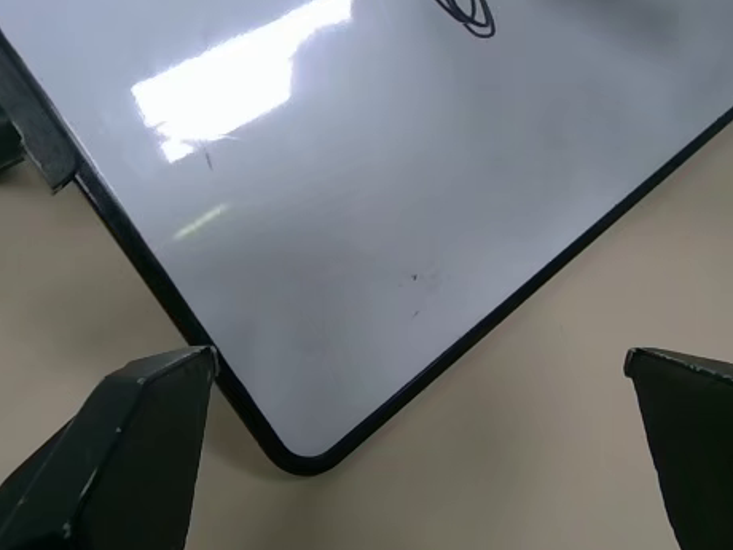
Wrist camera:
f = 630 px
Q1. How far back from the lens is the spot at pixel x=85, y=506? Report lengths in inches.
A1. 2.3

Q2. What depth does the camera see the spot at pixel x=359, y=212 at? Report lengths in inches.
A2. 6.7

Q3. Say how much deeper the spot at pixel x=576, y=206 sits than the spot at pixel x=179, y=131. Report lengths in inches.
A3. 2.2

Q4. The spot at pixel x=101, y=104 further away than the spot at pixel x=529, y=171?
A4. No.

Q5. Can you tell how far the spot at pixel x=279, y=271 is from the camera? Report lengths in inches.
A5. 6.3

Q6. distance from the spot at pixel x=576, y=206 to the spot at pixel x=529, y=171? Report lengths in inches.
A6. 0.9

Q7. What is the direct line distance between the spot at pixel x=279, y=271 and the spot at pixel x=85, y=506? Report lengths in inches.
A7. 4.1

